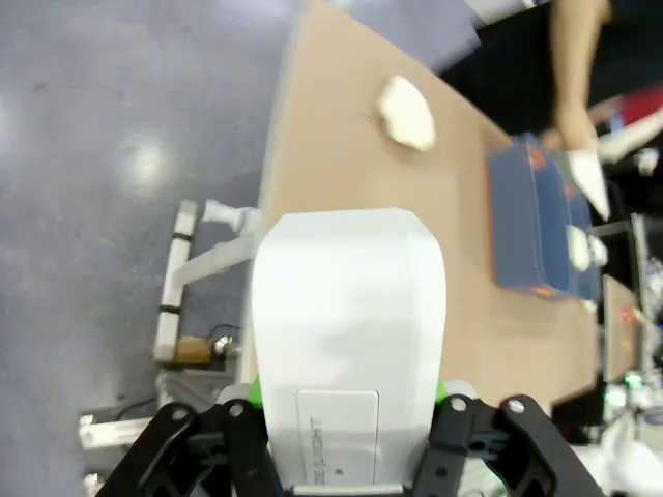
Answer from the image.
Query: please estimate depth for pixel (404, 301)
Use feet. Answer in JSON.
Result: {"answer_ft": 0.3}
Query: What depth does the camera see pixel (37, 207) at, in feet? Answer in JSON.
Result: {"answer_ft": 2.9}
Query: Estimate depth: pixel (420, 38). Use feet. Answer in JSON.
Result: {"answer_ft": 6.5}
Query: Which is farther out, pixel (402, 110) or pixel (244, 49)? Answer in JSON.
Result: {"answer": "pixel (244, 49)"}
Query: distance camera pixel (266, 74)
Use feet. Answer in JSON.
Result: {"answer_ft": 4.6}
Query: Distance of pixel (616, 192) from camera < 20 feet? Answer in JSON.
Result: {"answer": true}
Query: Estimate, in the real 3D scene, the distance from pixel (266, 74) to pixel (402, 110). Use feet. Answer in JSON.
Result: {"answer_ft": 3.8}
